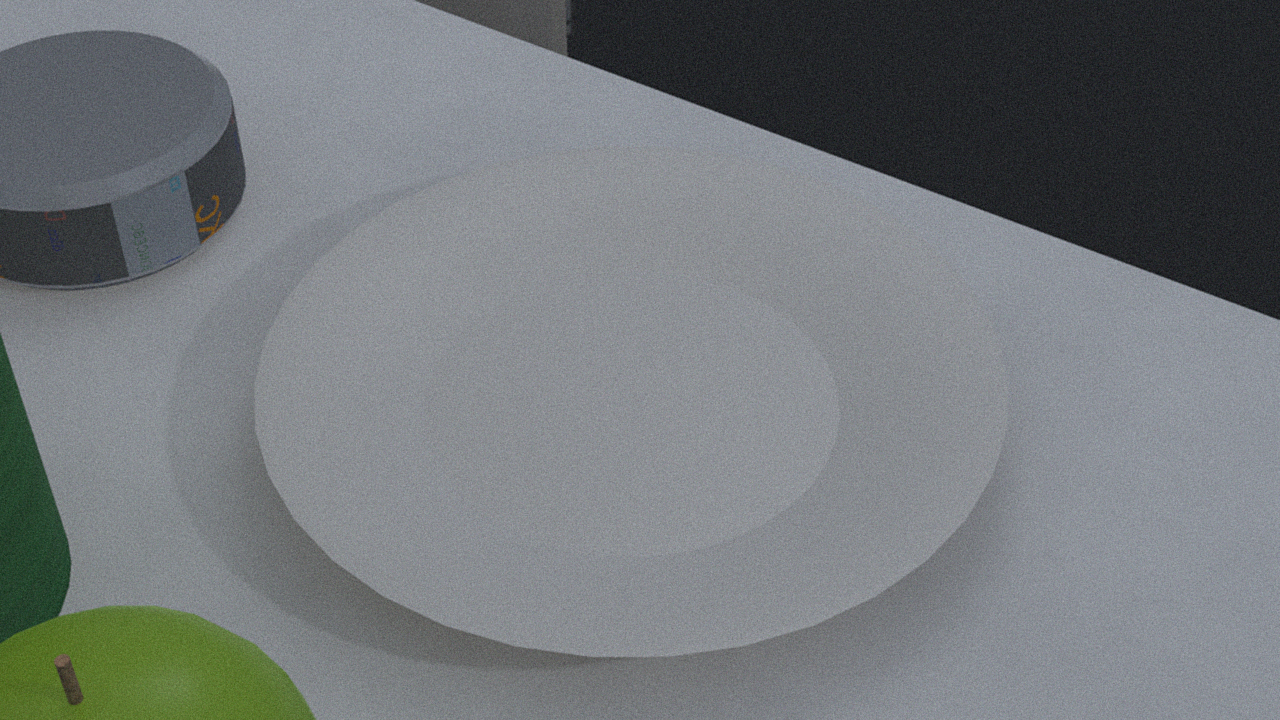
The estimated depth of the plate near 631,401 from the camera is 441 mm.
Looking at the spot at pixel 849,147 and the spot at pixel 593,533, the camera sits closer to the spot at pixel 593,533.
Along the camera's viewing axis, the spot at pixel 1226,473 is 427 mm out.
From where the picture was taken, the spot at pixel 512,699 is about 377 mm away.
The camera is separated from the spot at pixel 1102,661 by 385 mm.
